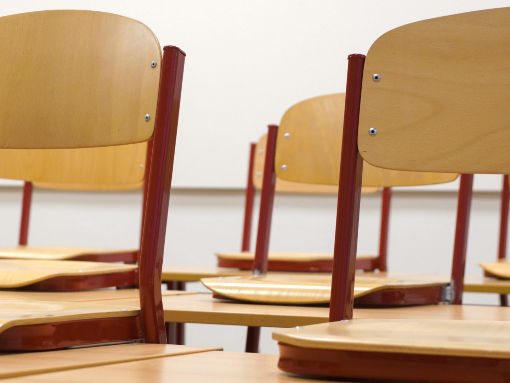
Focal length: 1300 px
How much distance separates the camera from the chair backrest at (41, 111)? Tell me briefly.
The depth is 6.3 ft.
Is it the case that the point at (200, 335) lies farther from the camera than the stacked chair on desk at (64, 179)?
yes
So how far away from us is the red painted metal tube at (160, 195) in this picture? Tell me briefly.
5.6 ft, roughly.
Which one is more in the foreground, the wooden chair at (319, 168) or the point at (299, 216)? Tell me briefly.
The nearer one is the wooden chair at (319, 168).
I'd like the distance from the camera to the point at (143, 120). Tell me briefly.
Approximately 5.9 ft.
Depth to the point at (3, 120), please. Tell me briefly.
6.4 ft from the camera.
